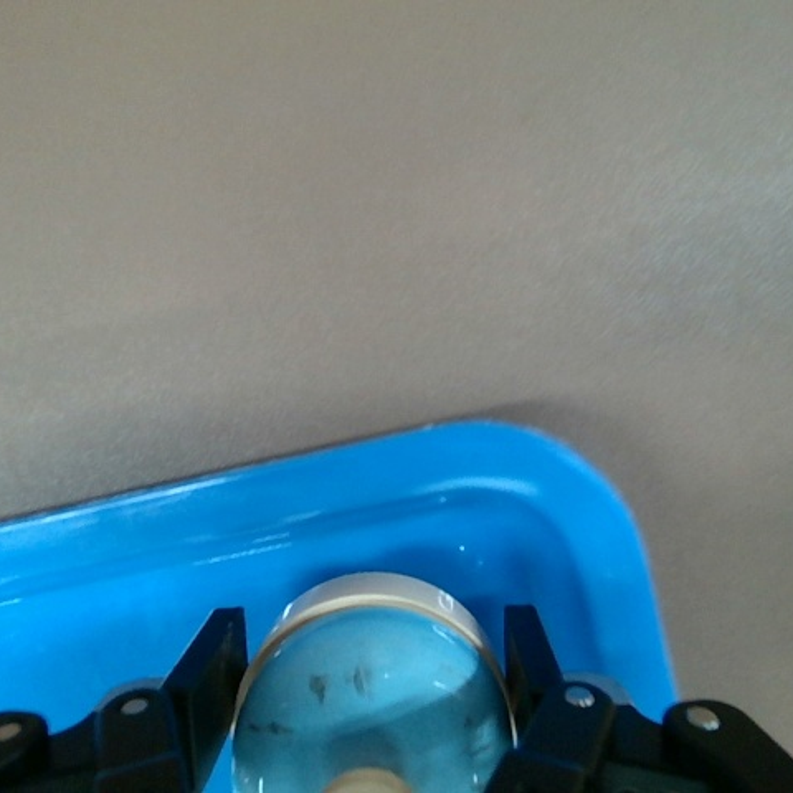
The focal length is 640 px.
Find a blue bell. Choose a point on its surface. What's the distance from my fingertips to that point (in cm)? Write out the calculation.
Where the fingertips would meet: at (373, 631), depth ~ 16.4 cm
Blue bell: at (374, 694), depth ~ 12.4 cm
Ahead = object depth - fingertip depth = 12.4 - 16.4 = -4.0 cm
Right of the fingertips ~ 0.3 cm
Down from the fingertips ~ -0.2 cm
Total distance = sqrt(ahead**2 + right**2 + down**2) = sqrt((-4.0)**2 + 0.3**2 + (-0.2)**2) = 4.0 cm
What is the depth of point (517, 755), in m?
0.090
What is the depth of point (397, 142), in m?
0.167
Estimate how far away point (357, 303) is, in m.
0.171
